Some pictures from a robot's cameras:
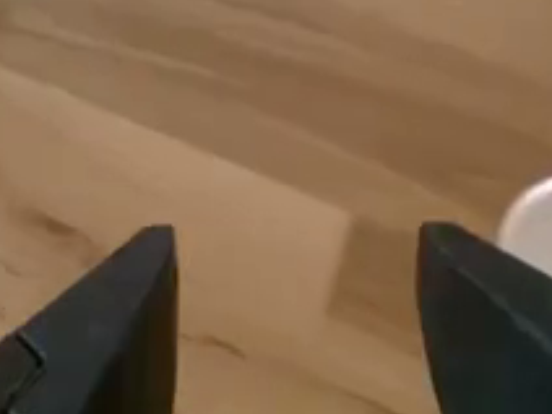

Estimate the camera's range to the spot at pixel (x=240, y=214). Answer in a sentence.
From the lens, the spot at pixel (x=240, y=214) is about 251 millimeters away.
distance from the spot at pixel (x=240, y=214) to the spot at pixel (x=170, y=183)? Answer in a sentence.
A straight line from the spot at pixel (x=240, y=214) to the spot at pixel (x=170, y=183) would be 25 millimeters long.
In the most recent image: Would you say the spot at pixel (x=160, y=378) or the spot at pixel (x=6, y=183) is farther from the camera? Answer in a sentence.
Between the spot at pixel (x=160, y=378) and the spot at pixel (x=6, y=183), the more distant from the lens is the spot at pixel (x=6, y=183).
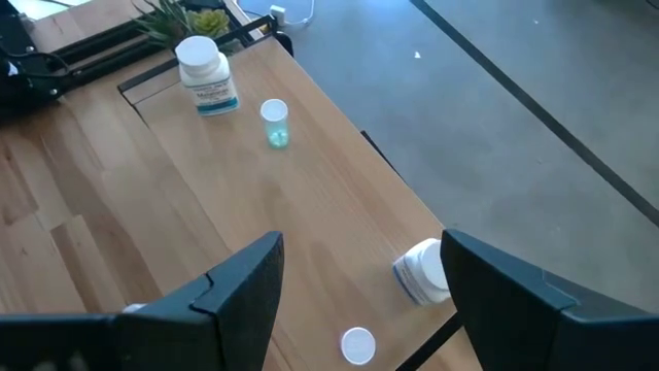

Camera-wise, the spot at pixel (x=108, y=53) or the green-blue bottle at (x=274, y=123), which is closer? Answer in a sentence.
When the spot at pixel (x=108, y=53) and the green-blue bottle at (x=274, y=123) are compared by distance to the camera, the closer is the green-blue bottle at (x=274, y=123).
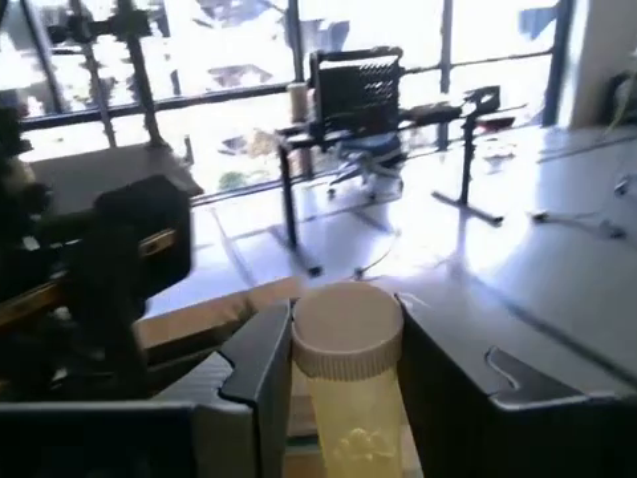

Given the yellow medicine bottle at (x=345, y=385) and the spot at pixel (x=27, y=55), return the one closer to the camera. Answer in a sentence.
Measured from the camera, the closer of the yellow medicine bottle at (x=345, y=385) and the spot at pixel (x=27, y=55) is the yellow medicine bottle at (x=345, y=385).
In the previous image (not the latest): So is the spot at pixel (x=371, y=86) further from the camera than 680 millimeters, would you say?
Yep.
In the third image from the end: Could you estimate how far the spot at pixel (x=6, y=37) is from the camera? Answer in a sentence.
Measured from the camera, the spot at pixel (x=6, y=37) is 274 millimeters away.
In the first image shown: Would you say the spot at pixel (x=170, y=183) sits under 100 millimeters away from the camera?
Nope.
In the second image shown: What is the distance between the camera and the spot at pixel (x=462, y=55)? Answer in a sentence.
The spot at pixel (x=462, y=55) appears at a camera distance of 1800 millimeters.
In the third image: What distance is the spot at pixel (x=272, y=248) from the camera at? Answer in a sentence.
Relative to the camera, the spot at pixel (x=272, y=248) sits at a depth of 2784 millimeters.
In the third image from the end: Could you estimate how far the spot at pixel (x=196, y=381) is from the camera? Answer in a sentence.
The camera's distance to the spot at pixel (x=196, y=381) comes out to 276 millimeters.
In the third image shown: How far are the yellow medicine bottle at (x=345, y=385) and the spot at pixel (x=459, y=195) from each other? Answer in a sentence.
The estimated distance from the spot at pixel (x=459, y=195) to the yellow medicine bottle at (x=345, y=385) is 3297 millimeters.
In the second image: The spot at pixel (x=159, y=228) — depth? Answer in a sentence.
The distance from the camera to the spot at pixel (x=159, y=228) is 484 millimeters.
